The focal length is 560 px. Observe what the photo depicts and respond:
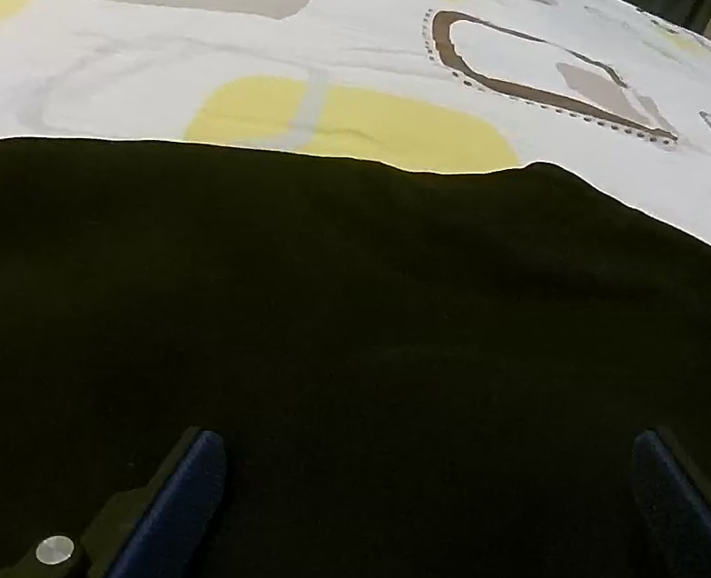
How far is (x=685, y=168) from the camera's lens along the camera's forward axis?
1.309ft

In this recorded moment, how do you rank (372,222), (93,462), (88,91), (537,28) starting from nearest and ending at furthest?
(93,462), (372,222), (88,91), (537,28)

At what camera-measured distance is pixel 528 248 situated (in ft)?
0.654

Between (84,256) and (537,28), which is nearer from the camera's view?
(84,256)

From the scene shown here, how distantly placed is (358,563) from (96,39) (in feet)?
1.167

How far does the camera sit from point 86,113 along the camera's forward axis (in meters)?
0.248

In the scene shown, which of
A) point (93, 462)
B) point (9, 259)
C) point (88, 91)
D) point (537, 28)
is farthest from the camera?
point (537, 28)

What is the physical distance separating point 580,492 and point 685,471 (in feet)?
0.146

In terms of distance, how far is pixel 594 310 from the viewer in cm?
18.4

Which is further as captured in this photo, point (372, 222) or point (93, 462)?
point (372, 222)

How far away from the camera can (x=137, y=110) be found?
0.851 feet

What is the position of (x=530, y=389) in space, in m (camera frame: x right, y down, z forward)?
(0.050, 0.029, 0.152)

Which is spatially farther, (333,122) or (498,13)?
(498,13)

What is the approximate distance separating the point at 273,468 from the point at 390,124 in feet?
0.761

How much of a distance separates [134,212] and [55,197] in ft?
0.107

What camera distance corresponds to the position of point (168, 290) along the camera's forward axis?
0.158 metres

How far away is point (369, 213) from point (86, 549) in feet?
0.496

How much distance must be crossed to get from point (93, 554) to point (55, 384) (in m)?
0.070

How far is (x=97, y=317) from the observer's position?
146 mm

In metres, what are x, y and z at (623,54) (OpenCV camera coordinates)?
(0.390, -0.352, 0.702)

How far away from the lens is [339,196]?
202mm

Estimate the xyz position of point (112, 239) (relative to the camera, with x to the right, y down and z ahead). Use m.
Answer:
(-0.080, -0.016, 0.169)

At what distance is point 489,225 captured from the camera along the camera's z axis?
20.4 cm
